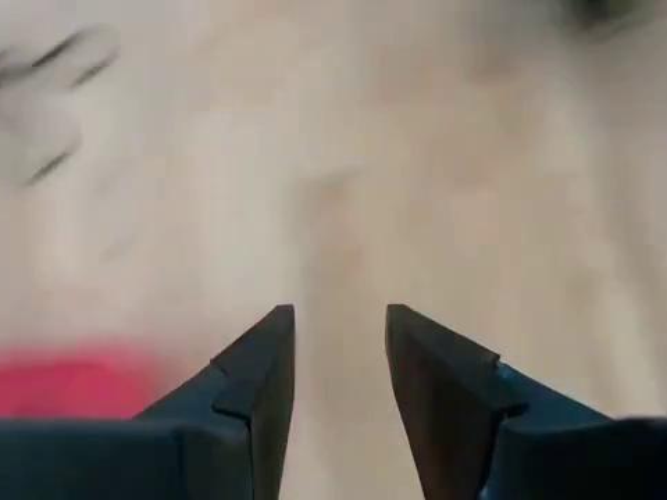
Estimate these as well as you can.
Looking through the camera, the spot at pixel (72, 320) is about 9.5 inches away.
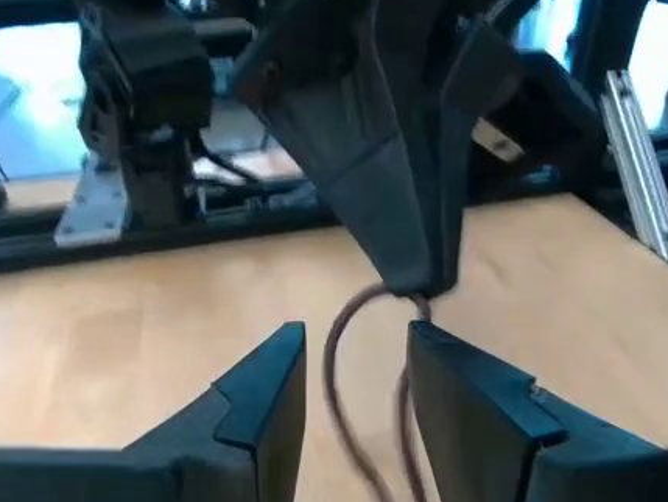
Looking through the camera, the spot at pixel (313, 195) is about 16.7 inches away.
